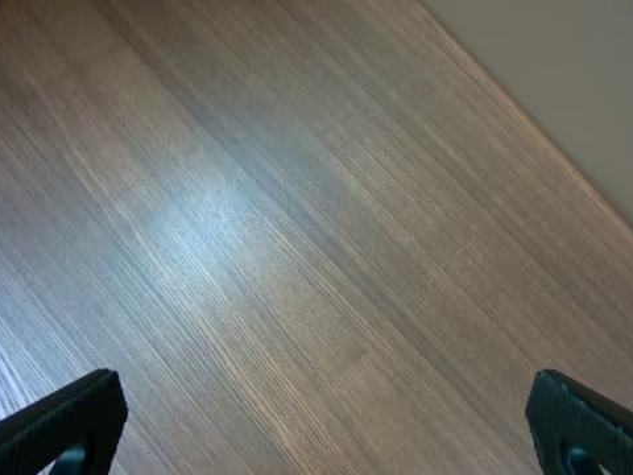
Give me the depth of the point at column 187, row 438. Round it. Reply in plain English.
The depth is 0.33m.

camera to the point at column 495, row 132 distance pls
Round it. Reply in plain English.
Maybe 0.43m.

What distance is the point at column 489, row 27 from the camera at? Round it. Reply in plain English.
Roughly 0.42m from the viewpoint.

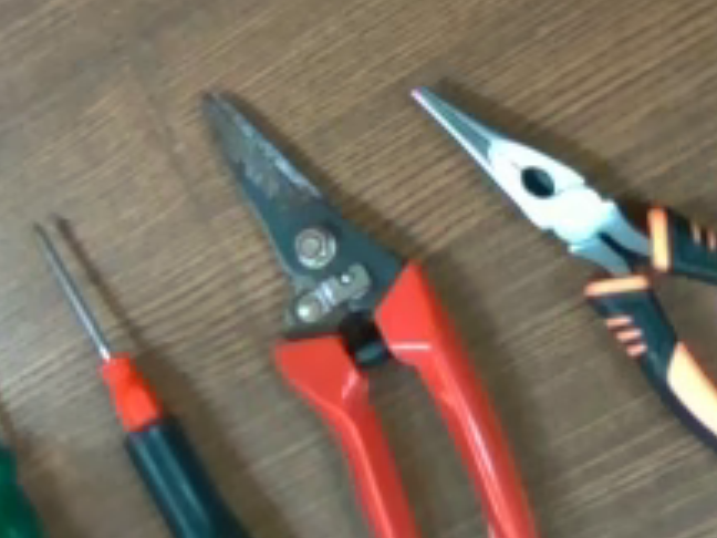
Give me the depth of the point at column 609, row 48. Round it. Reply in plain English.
The depth is 0.31m.

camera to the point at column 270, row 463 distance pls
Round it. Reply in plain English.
Maybe 0.33m.

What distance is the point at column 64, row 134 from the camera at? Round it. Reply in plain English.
Roughly 0.35m from the viewpoint.

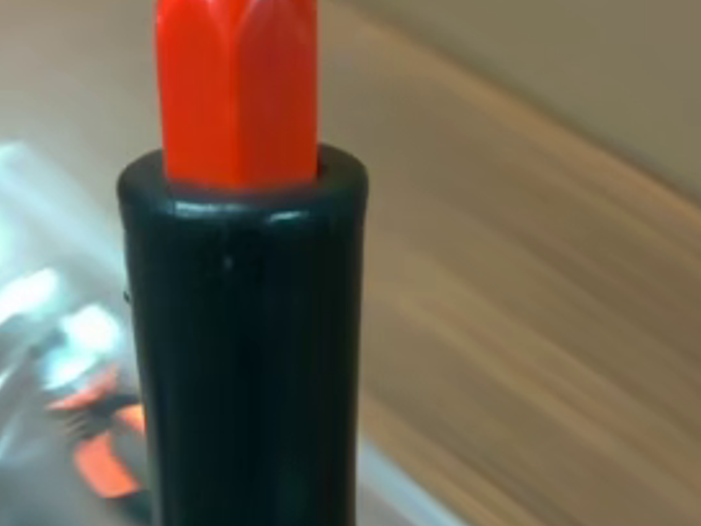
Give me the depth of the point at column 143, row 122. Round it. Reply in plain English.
The depth is 0.53m.

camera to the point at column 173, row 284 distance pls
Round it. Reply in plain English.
Maybe 0.06m.

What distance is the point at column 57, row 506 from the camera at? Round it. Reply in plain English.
Roughly 0.41m from the viewpoint.

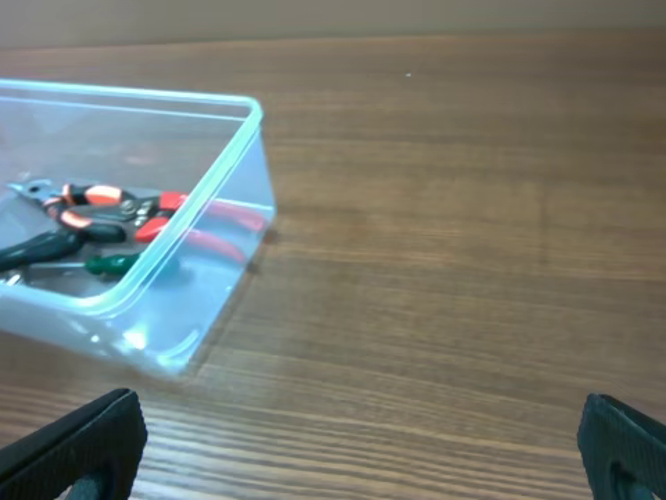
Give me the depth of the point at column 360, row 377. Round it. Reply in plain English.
The depth is 0.28m.

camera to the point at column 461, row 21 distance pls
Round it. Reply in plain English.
Maybe 0.56m.

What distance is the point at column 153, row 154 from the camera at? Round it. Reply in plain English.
Roughly 0.40m from the viewpoint.

